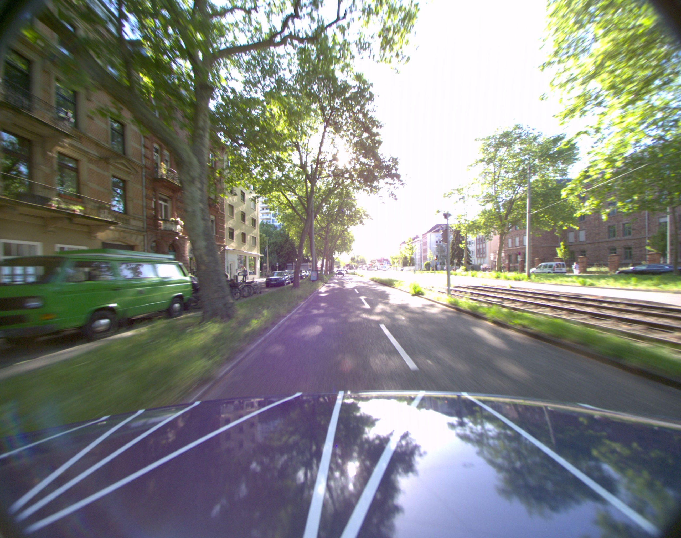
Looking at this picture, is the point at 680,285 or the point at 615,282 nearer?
the point at 680,285

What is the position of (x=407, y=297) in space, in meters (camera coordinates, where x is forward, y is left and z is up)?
(13.07, -3.60, -1.42)

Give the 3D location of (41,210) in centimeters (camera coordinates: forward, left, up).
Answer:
(974, 1221, 248)

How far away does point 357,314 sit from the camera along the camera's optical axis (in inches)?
350

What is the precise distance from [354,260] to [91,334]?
7317 cm

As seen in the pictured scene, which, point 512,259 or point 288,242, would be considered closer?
point 512,259

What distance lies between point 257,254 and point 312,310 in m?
30.3

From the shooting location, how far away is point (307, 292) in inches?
610

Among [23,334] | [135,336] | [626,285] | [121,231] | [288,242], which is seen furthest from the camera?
[288,242]

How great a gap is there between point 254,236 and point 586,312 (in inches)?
1449

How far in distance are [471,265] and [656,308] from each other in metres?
72.5

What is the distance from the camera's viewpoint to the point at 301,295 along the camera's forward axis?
13.3 m

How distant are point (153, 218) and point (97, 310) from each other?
1521 centimetres

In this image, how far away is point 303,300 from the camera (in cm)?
1225

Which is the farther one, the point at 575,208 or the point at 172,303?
the point at 575,208

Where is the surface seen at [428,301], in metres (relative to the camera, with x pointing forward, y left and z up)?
(10.72, -3.87, -1.34)

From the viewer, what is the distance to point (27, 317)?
4.16m

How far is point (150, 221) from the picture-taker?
16.7 meters

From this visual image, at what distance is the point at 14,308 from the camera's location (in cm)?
406

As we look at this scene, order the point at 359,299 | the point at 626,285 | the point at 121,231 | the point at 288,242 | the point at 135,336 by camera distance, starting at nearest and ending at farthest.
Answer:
the point at 135,336 < the point at 359,299 < the point at 121,231 < the point at 626,285 < the point at 288,242

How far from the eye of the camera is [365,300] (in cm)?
1235

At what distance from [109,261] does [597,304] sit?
1663 centimetres

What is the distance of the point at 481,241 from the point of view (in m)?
75.7
